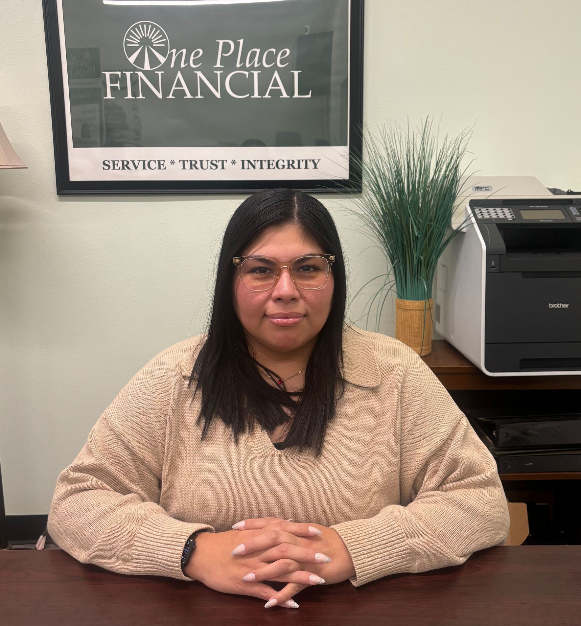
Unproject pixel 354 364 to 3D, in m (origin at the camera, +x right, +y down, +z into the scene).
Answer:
(0.14, 0.11, 1.19)

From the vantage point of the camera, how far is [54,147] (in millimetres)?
2108

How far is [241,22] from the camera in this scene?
2.04m

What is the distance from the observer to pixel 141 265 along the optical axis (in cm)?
223

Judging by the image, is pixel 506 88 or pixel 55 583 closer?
pixel 55 583

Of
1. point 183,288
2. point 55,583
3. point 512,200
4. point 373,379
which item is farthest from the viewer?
point 183,288

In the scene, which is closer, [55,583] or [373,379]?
[55,583]

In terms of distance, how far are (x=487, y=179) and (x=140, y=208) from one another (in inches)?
51.7

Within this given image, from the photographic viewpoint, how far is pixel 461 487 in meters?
1.05

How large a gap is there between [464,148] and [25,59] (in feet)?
5.56

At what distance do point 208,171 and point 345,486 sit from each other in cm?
144

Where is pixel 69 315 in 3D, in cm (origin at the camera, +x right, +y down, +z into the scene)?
(-89, 1, 226)

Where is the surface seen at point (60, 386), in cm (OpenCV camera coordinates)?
(-95, 30, 231)

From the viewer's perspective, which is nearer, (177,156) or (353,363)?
(353,363)

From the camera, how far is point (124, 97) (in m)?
2.09

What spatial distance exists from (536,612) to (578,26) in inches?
83.8

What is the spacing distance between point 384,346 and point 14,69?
1789mm

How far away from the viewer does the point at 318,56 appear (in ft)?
6.83

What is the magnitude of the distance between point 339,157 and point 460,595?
1682 millimetres

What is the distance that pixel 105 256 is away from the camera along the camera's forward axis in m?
2.21

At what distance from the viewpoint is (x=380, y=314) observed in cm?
231

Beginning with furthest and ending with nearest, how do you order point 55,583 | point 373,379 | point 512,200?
point 512,200, point 373,379, point 55,583

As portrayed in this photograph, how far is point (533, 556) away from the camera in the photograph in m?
0.91
